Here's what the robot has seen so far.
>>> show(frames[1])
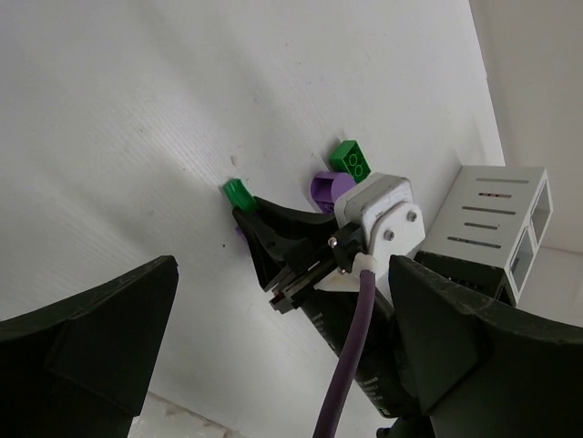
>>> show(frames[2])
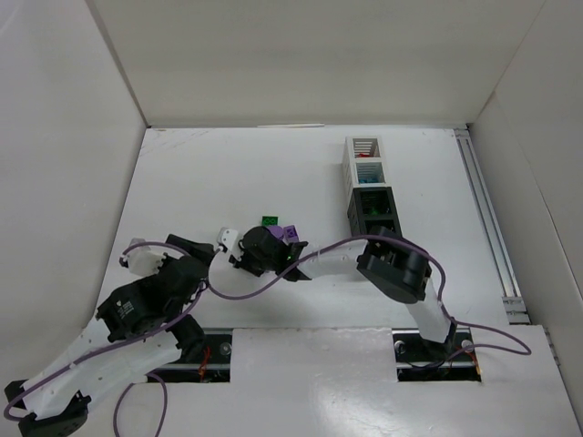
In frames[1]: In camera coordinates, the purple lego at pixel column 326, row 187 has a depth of 15 inches.
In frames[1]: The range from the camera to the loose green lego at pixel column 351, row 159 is 16 inches.
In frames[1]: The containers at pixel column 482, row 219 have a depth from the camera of 21 inches.
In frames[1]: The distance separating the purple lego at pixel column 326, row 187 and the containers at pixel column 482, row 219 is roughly 12 inches.
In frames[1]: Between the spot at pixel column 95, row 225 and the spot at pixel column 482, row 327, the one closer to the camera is the spot at pixel column 482, row 327.
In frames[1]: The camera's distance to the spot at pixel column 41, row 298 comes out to 9 inches.
